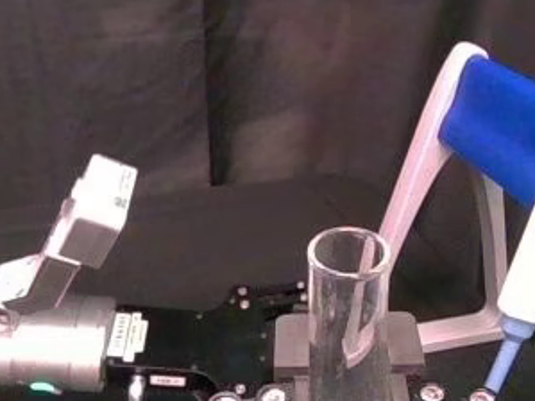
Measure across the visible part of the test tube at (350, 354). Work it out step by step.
True size ≈ 1.5 cm
Edge pixels: (310, 354), (387, 354)
Size in the image = 387 − 310 = 77 px
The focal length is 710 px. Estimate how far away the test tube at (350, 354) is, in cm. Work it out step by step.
Distance = focal length × true size ÷ size in the image = 710 × 1.5 ÷ 77 = 13.8 cm
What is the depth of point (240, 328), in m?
0.449
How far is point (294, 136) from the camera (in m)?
0.919
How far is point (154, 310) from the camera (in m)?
0.448
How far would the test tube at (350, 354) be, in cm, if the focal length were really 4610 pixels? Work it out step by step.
Distance = focal length × true size ÷ size in the image = 4610 × 1.5 ÷ 77 = 89.8 cm
